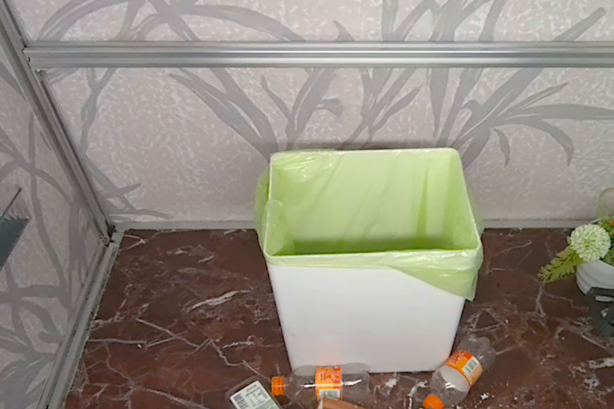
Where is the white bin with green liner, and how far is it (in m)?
(374, 256), 0.766 m
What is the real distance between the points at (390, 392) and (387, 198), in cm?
32.3
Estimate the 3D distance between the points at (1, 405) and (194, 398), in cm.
29.8
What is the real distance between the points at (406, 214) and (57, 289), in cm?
68.1
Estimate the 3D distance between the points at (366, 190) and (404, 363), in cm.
29.5
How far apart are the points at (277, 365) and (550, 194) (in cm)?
67.4
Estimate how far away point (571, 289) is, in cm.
114.9
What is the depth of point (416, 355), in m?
0.986
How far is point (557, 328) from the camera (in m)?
1.083
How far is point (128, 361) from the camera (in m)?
1.033
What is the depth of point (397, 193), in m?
0.962
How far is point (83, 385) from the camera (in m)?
1.002
